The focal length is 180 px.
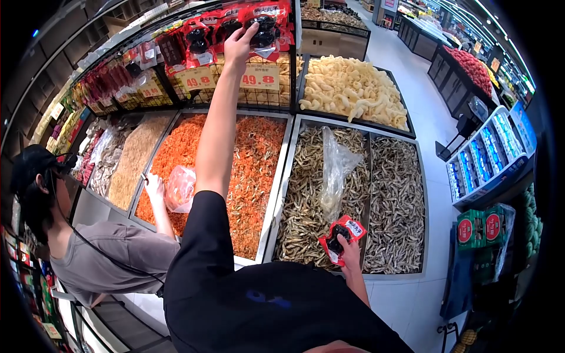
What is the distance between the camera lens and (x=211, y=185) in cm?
32.7

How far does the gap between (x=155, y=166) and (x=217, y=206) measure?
756mm

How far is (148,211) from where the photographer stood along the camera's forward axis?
2.585 ft

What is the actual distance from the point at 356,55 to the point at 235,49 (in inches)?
109.97

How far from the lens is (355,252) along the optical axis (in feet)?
1.55

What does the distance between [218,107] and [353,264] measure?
0.54 metres

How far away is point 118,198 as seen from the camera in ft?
2.76

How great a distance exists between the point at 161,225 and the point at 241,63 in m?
0.55

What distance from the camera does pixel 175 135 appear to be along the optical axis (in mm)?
847

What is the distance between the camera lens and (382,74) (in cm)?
102.2

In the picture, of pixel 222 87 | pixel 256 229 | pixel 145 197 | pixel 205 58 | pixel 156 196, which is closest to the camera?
pixel 222 87

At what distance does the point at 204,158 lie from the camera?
0.34m

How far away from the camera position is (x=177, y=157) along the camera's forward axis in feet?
2.76

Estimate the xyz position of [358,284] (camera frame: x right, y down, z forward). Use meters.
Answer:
(0.255, 0.314, 0.421)

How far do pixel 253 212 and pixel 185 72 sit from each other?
0.84m

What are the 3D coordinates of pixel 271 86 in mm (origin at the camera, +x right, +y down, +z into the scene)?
(-3, -458, 829)

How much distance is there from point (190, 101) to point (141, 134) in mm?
420

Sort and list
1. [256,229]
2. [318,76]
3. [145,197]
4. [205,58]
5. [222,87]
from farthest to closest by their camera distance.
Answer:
1. [318,76]
2. [145,197]
3. [256,229]
4. [205,58]
5. [222,87]

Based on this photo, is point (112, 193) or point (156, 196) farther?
point (112, 193)

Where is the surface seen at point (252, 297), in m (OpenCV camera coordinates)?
(-0.029, 0.178, 0.225)

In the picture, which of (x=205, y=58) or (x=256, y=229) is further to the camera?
(x=256, y=229)

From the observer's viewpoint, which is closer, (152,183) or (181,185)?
(152,183)

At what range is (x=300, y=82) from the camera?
43.79 inches
